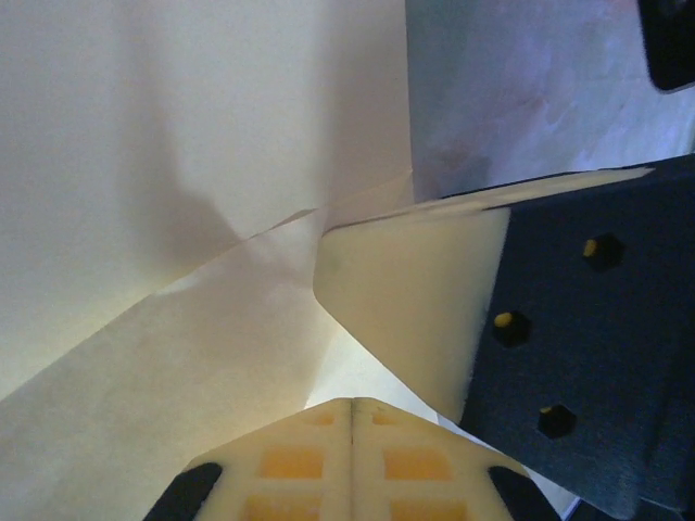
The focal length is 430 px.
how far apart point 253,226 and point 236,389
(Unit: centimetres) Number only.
3.4
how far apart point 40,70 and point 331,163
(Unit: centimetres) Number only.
5.0
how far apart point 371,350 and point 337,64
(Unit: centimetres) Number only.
5.6
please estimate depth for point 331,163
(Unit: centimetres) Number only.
8.9
